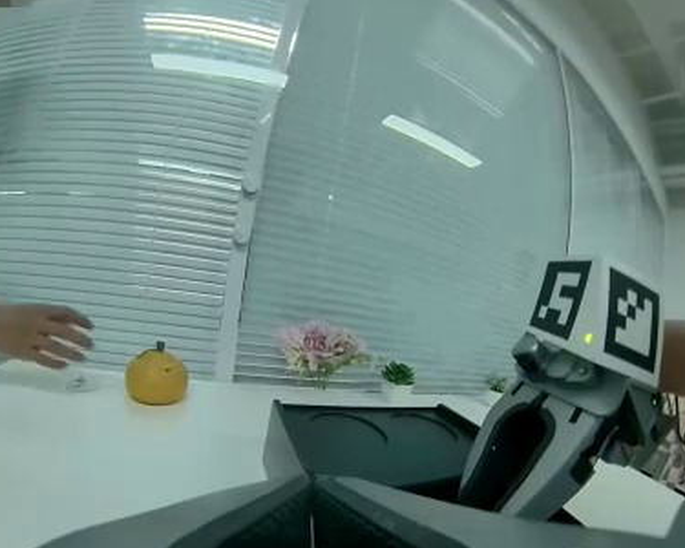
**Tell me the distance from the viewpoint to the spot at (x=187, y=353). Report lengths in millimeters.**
452 millimeters

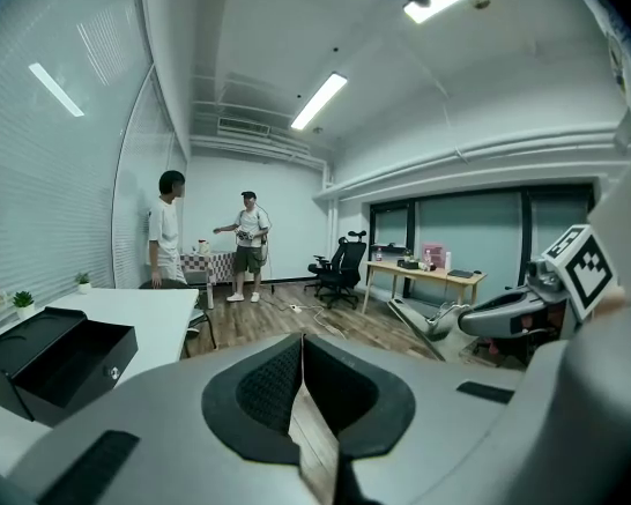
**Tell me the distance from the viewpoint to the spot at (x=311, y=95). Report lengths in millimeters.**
1778 millimeters

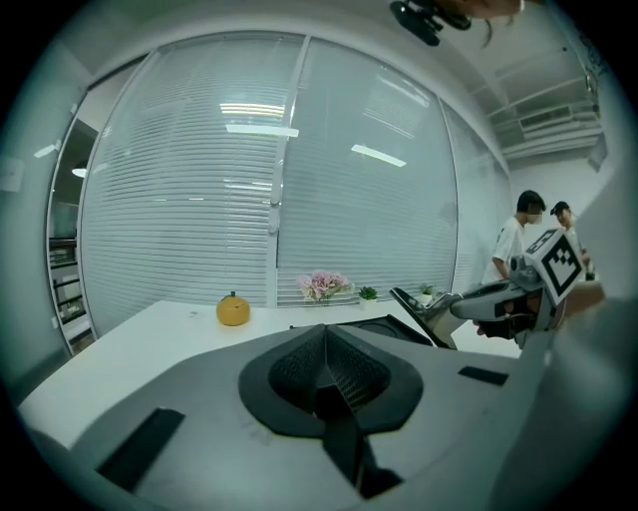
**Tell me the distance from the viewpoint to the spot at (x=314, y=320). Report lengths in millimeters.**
453 millimeters

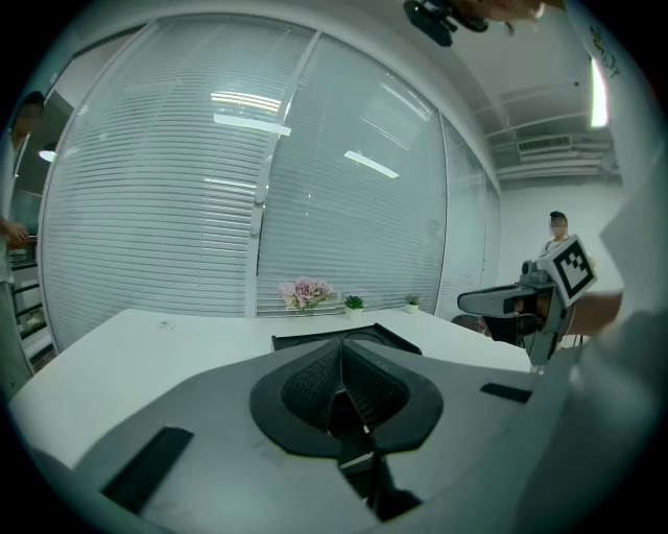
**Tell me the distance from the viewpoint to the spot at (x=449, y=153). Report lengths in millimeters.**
945 millimeters

